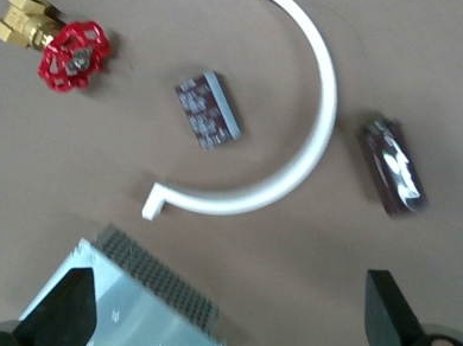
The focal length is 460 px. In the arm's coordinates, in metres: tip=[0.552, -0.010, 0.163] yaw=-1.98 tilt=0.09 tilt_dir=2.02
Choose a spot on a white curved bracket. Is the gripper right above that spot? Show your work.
White curved bracket: at (251, 198)
Going straight down, the gripper lands at: (258, 169)
Gap right in the picture ~ -0.005 m
Gap up in the picture ~ -0.015 m
Picture right, in the arm's axes = (cos(yaw), sin(yaw)) = (cos(-1.98), sin(-1.98)) = (-0.398, -0.917)
Picture up, in the arm's axes = (-sin(yaw), cos(yaw)) = (0.917, -0.398)
Move = gap right * picture right + gap up * picture up = -0.005 * (-0.398, -0.917) + (-0.015) * (0.917, -0.398) = (-0.012, 0.011) m
Target = tip + move = (0.552, -0.010) + (-0.012, 0.011) = (0.540, 0.001) m
Length of the move = sqrt((-0.012)**2 + 0.011**2) = 0.016 m
Lined up (within 0.02 m)? 0.016 < 0.02, so yes
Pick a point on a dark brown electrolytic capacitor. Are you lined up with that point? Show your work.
Dark brown electrolytic capacitor: at (382, 142)
Going straight down, the gripper lands at: (258, 169)
Gap right in the picture ~ 0.083 m
Gap up in the picture ~ 0.024 m
Picture right, in the arm's axes = (cos(yaw), sin(yaw)) = (cos(-1.98), sin(-1.98)) = (-0.398, -0.917)
Picture up, in the arm's axes = (-sin(yaw), cos(yaw)) = (0.917, -0.398)
Move = gap right * picture right + gap up * picture up = 0.083 * (-0.398, -0.917) + 0.024 * (0.917, -0.398) = (-0.011, -0.086) m
Target = tip + move = (0.552, -0.010) + (-0.011, -0.086) = (0.541, -0.096) m
Length of the move = sqrt((-0.011)**2 + (-0.086)**2) = 0.087 m
Lined up (within 0.02 m)? 0.087 >= 0.02, so no
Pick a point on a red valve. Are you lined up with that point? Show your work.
Red valve: at (77, 51)
Going straight down, the gripper lands at: (258, 169)
Gap right in the picture ~ -0.112 m
Gap up in the picture ~ 0.088 m
Picture right, in the arm's axes = (cos(yaw), sin(yaw)) = (cos(-1.98), sin(-1.98)) = (-0.398, -0.917)
Picture up, in the arm's axes = (-sin(yaw), cos(yaw)) = (0.917, -0.398)
Move = gap right * picture right + gap up * picture up = -0.112 * (-0.398, -0.917) + 0.088 * (0.917, -0.398) = (0.125, 0.068) m
Target = tip + move = (0.552, -0.010) + (0.125, 0.068) = (0.677, 0.058) m
Length of the move = sqrt(0.125**2 + 0.068**2) = 0.142 m
Lined up (within 0.02 m)? 0.142 >= 0.02, so no
